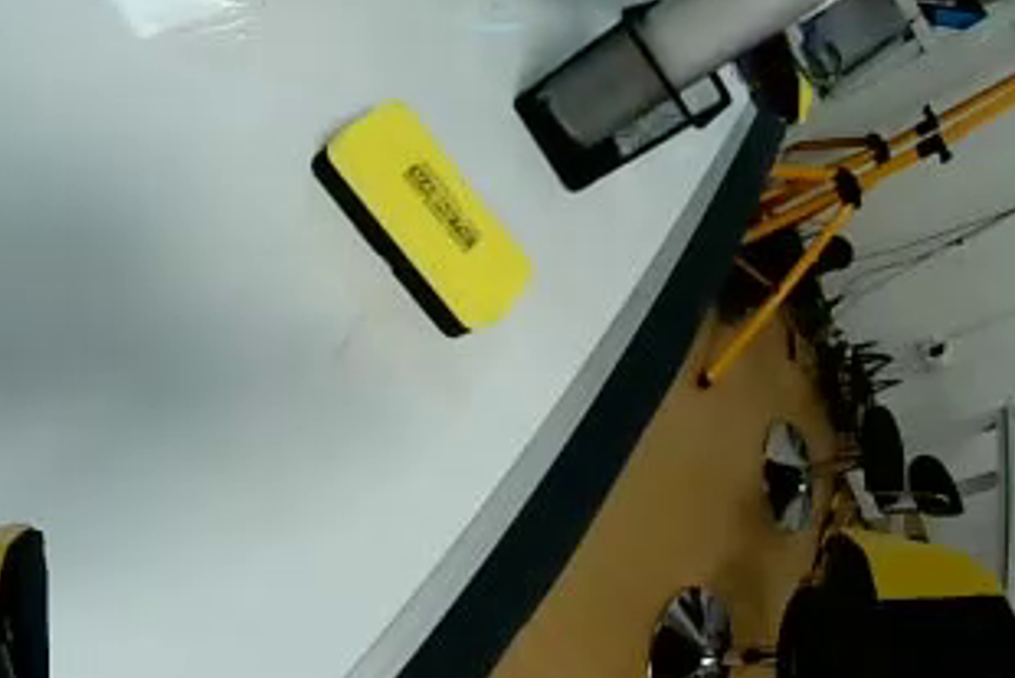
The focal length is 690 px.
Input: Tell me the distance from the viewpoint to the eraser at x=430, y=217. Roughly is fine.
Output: That's 31 centimeters.
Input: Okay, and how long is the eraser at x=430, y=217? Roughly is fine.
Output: Roughly 11 centimeters.
